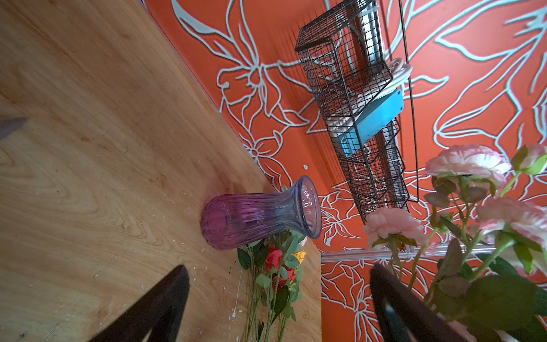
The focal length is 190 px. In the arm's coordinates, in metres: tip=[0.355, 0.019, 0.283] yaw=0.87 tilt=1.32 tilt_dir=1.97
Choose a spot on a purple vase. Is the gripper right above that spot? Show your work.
Purple vase: at (242, 219)
Where the gripper would land: (54, 291)
Gap right in the picture: about 0.171 m
Gap up in the picture: about 0.105 m
Picture right, in the arm's axes = (cos(yaw), sin(yaw)) = (cos(0.87), sin(0.87)) = (0.645, 0.764)
Picture up, in the arm's axes = (-sin(yaw), cos(yaw)) = (-0.764, 0.645)
Move = gap right * picture right + gap up * picture up = 0.171 * (0.645, 0.764) + 0.105 * (-0.764, 0.645) = (0.030, 0.198) m
Goal = tip + move = (0.355, 0.019) + (0.030, 0.198) = (0.385, 0.217) m
Length of the move = sqrt(0.030^2 + 0.198^2) = 0.200 m
Lined up (within 0.02 m)? 0.200 >= 0.02, so no
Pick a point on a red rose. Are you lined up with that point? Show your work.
Red rose: at (274, 257)
Where the gripper would land: (54, 291)
Gap right in the picture: about 0.359 m
Gap up in the picture: about 0.074 m
Picture right, in the arm's axes = (cos(yaw), sin(yaw)) = (cos(0.87), sin(0.87)) = (0.645, 0.764)
Picture up, in the arm's axes = (-sin(yaw), cos(yaw)) = (-0.764, 0.645)
Move = gap right * picture right + gap up * picture up = 0.359 * (0.645, 0.764) + 0.074 * (-0.764, 0.645) = (0.175, 0.322) m
Goal = tip + move = (0.355, 0.019) + (0.175, 0.322) = (0.530, 0.341) m
Length of the move = sqrt(0.175^2 + 0.322^2) = 0.366 m
Lined up (within 0.02 m)? 0.366 >= 0.02, so no
